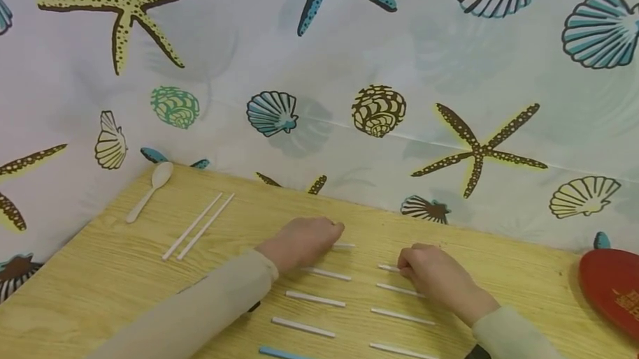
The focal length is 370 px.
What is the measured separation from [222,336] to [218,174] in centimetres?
33.9

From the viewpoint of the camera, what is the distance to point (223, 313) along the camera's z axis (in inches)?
16.04

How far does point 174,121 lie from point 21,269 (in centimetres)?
32.4

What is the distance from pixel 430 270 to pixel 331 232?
0.14 metres

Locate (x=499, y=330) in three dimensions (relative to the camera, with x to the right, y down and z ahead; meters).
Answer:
(0.203, 0.189, 0.431)

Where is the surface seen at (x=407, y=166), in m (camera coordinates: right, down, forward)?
(0.149, -0.024, 0.629)

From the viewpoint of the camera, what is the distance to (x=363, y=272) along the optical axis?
595mm

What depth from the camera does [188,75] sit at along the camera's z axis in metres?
0.59

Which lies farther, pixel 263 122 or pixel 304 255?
pixel 263 122

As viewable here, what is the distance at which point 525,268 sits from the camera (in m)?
0.64

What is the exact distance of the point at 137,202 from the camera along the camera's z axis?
65.8 centimetres

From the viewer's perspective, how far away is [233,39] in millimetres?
536

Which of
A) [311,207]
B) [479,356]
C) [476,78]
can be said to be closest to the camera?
[479,356]

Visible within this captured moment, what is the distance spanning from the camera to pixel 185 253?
0.59 meters

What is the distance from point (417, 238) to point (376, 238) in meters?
0.08

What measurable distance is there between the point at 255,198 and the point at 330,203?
0.462 ft

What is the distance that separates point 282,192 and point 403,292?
0.29 metres

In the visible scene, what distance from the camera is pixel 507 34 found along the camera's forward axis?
17.83 inches

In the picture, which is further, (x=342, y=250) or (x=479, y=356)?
(x=342, y=250)

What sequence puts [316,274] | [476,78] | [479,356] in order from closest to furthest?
[479,356] < [476,78] < [316,274]

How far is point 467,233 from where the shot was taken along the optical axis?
690mm

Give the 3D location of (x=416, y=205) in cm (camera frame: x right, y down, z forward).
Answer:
(18.1, 5.3, 69.2)

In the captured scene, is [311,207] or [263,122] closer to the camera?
[263,122]
